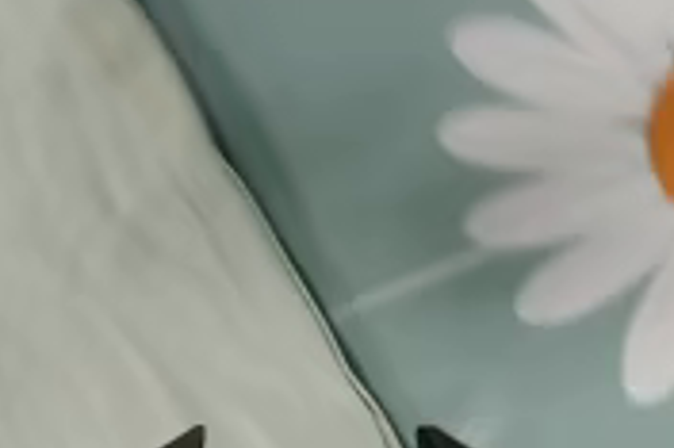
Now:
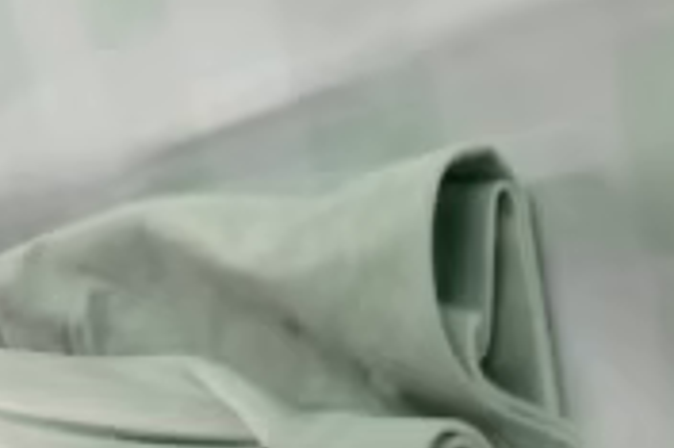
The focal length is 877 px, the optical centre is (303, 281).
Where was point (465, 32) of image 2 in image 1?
out of view
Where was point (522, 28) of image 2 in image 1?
out of view
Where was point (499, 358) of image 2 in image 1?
out of view
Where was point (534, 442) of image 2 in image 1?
out of view
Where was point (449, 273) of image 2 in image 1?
out of view
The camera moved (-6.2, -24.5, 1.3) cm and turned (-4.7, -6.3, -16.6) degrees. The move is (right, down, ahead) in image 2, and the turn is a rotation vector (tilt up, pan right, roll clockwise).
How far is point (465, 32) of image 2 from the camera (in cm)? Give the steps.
In image 1: out of view, so can't triangulate
Depth ≈ 18.1 cm
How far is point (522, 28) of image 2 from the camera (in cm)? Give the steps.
In image 1: out of view, so can't triangulate
Depth ≈ 17.3 cm
